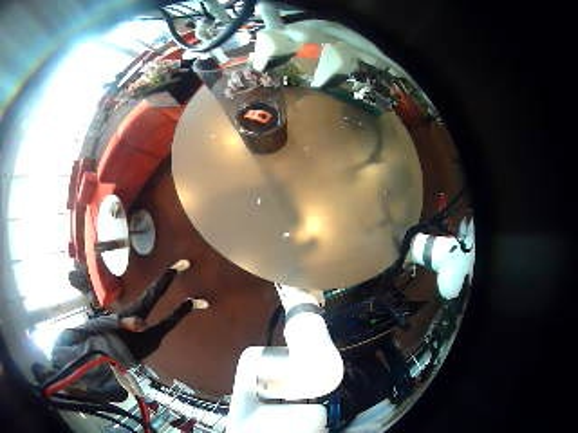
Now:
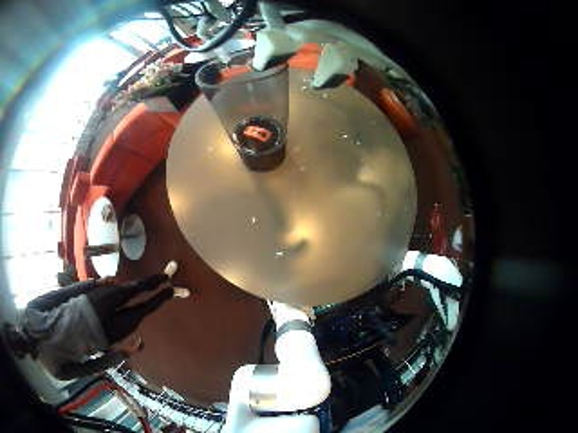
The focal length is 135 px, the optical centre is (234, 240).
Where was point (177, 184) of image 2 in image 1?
[183, 174]
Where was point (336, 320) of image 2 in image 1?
[347, 307]
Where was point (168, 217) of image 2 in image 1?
[177, 210]
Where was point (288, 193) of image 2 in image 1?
[292, 174]
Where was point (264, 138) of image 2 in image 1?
[264, 119]
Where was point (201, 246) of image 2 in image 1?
[208, 230]
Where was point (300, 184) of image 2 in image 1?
[304, 165]
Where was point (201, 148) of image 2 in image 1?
[205, 137]
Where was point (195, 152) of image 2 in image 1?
[200, 140]
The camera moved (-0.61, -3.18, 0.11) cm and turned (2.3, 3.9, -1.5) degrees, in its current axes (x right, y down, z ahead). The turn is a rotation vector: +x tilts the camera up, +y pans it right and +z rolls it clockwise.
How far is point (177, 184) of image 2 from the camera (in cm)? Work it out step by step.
Match in image 1: (183, 174)
Lens distortion: too large to triangulate
Estimated depth ≈ 39.1 cm
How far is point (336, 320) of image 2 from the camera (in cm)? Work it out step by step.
Match in image 1: (347, 307)
Lens distortion: too large to triangulate
Estimated depth ≈ 36.4 cm
